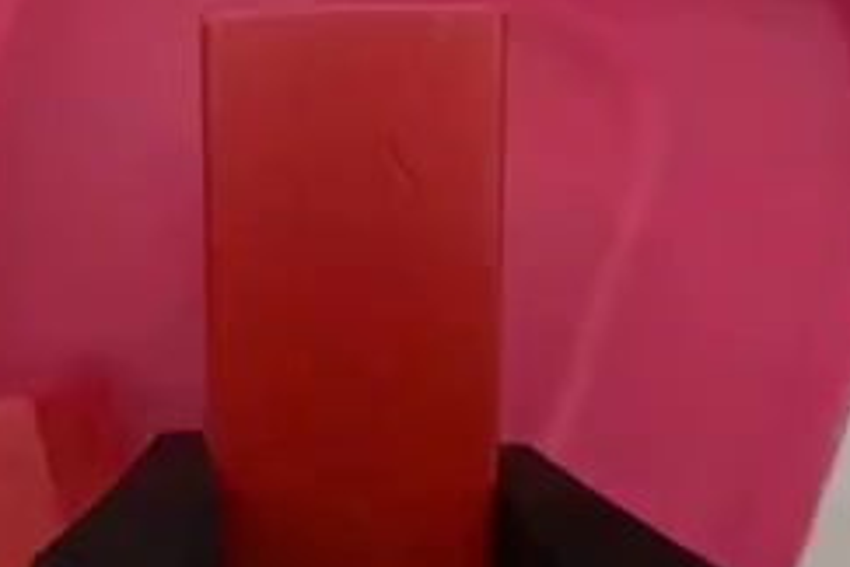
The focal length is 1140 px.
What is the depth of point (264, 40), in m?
0.09
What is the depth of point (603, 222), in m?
0.19
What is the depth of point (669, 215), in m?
0.18
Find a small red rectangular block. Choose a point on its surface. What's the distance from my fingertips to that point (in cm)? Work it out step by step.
Where the fingertips would meet: pixel (372, 479), depth: about 10.9 cm
Small red rectangular block: pixel (348, 89), depth: about 8.7 cm
Forward = object depth - fingertip depth = 8.7 - 10.9 = -2.2 cm
Right of the fingertips: about -0.4 cm
Down from the fingertips: about -3.4 cm
Straight-line distance = sqrt(forward^2 + right^2 + down^2) = sqrt((-2.2)^2 + (-0.4)^2 + (-3.4)^2) = 4.1 cm
